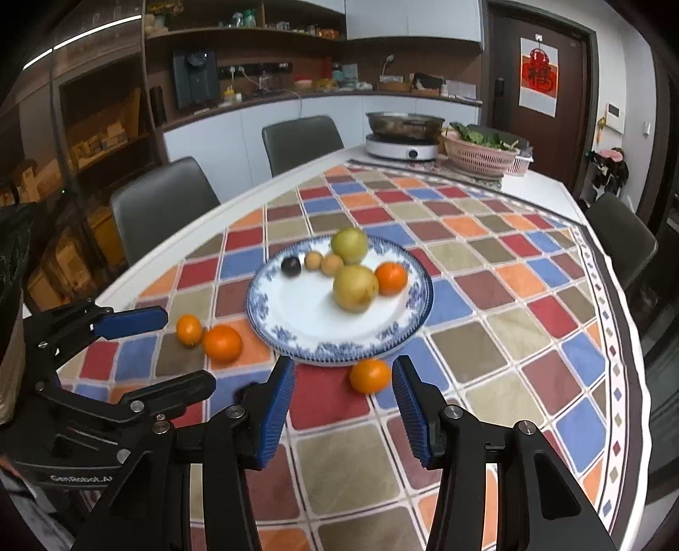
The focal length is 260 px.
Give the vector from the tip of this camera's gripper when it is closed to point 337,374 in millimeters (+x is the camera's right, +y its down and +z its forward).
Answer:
(-6, 41, 106)

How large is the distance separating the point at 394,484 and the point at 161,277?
1.426 feet

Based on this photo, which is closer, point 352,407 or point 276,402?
point 276,402

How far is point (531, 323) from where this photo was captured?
0.261 m

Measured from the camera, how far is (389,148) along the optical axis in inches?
27.72

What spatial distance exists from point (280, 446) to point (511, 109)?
2507mm

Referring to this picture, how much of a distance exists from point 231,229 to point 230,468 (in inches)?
18.76

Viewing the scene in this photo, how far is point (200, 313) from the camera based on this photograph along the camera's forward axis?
300 millimetres

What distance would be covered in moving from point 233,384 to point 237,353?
32 millimetres

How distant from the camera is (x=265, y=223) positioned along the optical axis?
1.527 ft

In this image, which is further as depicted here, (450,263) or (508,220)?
(508,220)

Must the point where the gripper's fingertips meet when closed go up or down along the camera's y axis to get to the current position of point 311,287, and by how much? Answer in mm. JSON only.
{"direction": "up", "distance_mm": 42}

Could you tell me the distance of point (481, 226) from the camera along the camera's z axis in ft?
1.408

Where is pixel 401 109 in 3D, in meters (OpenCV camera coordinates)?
(0.435, -1.366, 1.572)

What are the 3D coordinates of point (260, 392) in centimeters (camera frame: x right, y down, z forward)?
(-3.2, 3.9, 9.2)

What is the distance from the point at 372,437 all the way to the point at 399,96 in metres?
2.094

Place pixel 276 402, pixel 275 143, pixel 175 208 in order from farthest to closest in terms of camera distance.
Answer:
pixel 275 143
pixel 175 208
pixel 276 402

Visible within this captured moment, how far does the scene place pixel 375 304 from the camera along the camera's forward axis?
0.295m

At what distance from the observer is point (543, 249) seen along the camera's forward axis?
14.86 inches

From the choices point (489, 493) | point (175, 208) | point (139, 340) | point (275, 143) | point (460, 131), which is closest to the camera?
point (489, 493)

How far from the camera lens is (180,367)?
0.791ft

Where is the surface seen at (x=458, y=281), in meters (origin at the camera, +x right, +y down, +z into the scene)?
(0.152, -0.014, 0.321)

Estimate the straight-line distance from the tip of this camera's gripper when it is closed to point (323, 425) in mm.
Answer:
104

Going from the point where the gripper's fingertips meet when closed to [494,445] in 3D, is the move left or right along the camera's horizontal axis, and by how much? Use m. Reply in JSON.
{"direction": "right", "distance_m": 0.048}

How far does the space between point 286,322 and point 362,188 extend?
410 millimetres

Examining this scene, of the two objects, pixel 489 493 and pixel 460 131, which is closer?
pixel 489 493

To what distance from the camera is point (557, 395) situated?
0.188 meters
